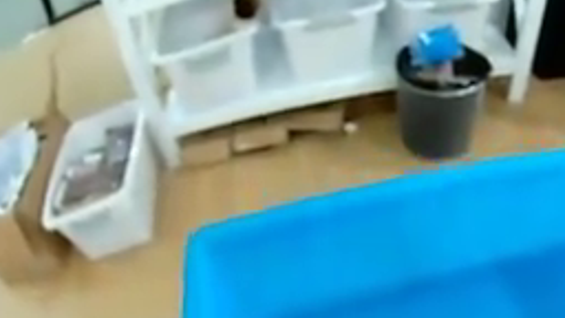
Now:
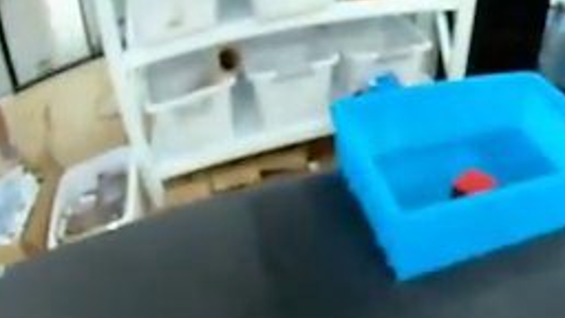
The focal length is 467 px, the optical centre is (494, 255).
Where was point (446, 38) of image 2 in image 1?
out of view
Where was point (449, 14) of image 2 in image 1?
out of view
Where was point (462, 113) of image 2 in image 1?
[505, 218]
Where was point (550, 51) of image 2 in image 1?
out of view
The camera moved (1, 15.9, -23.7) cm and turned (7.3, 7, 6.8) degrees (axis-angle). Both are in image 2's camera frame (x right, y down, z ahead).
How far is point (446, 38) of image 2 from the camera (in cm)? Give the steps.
Match in image 1: out of view, so can't triangulate
Depth by eye ≈ 154.1 cm
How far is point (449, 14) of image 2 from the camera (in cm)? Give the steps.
Match in image 1: out of view, so can't triangulate
Depth by eye ≈ 152.1 cm
